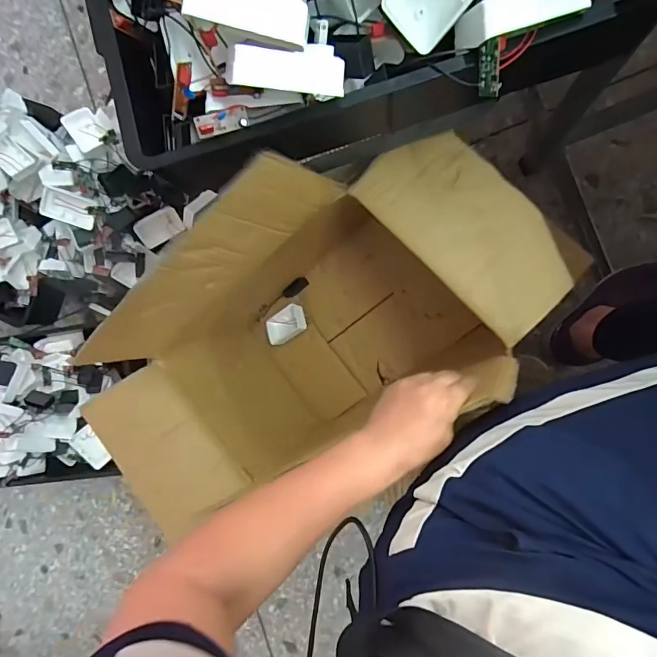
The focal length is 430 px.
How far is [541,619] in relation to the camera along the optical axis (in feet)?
0.820

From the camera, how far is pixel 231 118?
367 mm

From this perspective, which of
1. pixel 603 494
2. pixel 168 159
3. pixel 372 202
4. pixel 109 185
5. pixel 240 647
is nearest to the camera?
pixel 603 494

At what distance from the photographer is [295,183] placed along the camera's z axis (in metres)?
0.473

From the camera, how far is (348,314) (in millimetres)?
852

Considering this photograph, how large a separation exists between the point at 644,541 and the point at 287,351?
680mm

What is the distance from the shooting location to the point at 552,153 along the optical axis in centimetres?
79.9

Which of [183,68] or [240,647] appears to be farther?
[240,647]

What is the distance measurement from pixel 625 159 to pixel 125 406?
1.076m

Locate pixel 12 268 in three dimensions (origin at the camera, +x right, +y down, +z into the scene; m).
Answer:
(-0.701, -0.132, 0.946)

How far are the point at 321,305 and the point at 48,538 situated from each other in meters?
0.939

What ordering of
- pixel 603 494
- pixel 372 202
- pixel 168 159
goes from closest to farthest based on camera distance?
pixel 603 494 → pixel 168 159 → pixel 372 202

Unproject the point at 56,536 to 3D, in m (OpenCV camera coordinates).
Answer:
(-0.694, 0.531, 1.088)

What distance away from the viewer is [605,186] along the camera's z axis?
2.902 ft

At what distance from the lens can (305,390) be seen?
907 mm

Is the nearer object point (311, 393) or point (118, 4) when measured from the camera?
point (118, 4)

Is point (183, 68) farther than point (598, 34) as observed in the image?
No

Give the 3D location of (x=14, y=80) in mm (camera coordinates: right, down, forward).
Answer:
(-819, -647, 1114)

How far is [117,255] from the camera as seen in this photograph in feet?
2.898

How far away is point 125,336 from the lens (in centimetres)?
62.6

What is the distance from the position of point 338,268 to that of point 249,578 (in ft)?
2.015

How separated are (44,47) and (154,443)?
1.117 metres

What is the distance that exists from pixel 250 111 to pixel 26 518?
1222 mm
